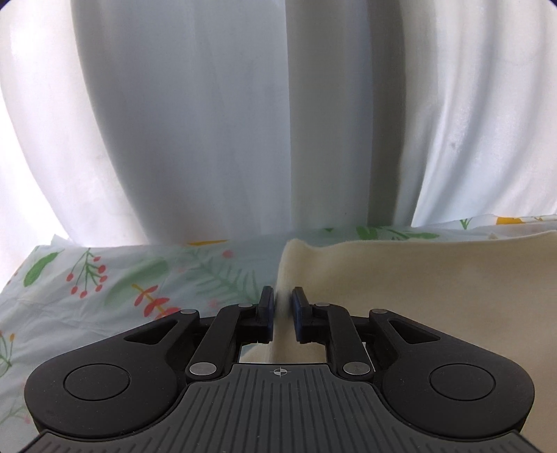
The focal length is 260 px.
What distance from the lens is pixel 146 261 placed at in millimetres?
258

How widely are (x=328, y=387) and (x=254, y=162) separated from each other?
225 mm

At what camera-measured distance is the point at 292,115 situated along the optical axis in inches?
8.11

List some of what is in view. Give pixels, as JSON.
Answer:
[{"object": "garment", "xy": [417, 278]}]

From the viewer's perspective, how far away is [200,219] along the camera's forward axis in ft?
0.942

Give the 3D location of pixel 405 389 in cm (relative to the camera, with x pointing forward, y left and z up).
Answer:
(4.9, -3.1, -3.8)

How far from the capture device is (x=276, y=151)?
0.777ft

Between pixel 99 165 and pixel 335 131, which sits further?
pixel 99 165

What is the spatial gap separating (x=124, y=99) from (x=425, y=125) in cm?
29.8

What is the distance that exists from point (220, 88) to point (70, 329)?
0.937ft

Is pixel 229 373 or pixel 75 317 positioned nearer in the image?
pixel 229 373

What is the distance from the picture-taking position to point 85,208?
0.947 feet

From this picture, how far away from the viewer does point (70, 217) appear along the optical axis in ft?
0.986

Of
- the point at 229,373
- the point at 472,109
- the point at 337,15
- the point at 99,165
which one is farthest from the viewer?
the point at 99,165

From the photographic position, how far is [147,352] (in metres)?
0.063

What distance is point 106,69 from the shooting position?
16.5 cm

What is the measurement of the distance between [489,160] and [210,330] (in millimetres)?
346

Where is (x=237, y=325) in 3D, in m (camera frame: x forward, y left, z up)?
(0.087, 0.014, -0.033)
